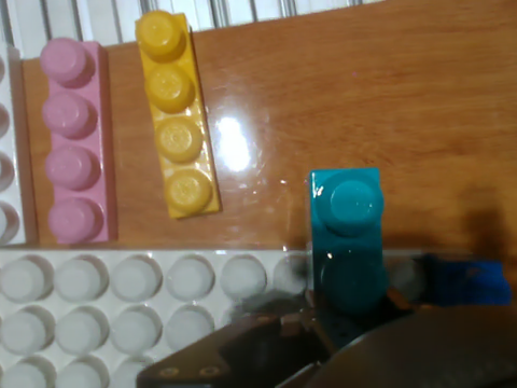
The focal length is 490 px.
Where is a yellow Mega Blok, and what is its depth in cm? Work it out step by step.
Position in the image: (171, 80)
Edge pixels: (153, 117), (202, 108)
Size in pixels = sqrt((202 - 153)^2 + (117 - 108)^2) = 50 px
Real size ≈ 3.0 cm
Depth = focal length * real size / size in pixels = 490 * 3.0 / 50 = 29.4 cm
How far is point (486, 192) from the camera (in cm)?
32.6
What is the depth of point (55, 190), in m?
0.30
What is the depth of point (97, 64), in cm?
30.2
